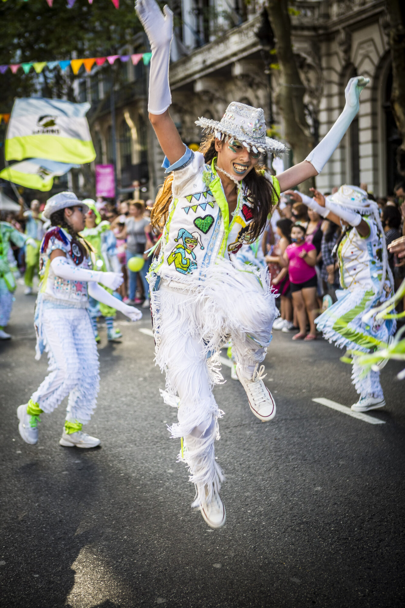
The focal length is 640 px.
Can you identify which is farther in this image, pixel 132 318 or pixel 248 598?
pixel 132 318

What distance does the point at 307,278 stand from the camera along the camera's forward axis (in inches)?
371

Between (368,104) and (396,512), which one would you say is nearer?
(396,512)

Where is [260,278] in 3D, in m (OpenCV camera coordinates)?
(0.30, -0.13, 3.28)

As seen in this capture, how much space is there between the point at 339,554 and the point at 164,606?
3.10 ft

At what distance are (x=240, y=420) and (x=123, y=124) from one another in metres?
35.4

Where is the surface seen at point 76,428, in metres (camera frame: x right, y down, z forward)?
(-0.98, 0.96, 4.95)

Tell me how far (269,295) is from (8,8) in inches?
1018

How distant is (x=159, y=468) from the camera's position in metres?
4.52

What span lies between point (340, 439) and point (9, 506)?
2499mm

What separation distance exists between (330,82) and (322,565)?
18.3 m

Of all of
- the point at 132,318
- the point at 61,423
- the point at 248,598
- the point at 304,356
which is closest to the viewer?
the point at 248,598

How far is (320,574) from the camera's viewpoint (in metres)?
3.02

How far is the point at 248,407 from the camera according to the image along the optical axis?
5.96m

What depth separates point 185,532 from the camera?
11.6 feet

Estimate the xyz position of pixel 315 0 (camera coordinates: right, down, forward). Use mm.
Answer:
(3287, -8808, 18578)

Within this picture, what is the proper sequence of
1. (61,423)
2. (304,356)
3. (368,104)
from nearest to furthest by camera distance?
(61,423), (304,356), (368,104)

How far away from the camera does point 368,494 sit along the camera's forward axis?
3926 millimetres

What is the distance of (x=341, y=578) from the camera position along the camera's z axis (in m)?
2.98

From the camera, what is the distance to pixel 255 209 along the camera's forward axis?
338 centimetres

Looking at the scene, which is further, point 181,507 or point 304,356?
point 304,356

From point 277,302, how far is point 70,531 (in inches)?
350

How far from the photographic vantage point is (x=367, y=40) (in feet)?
57.6
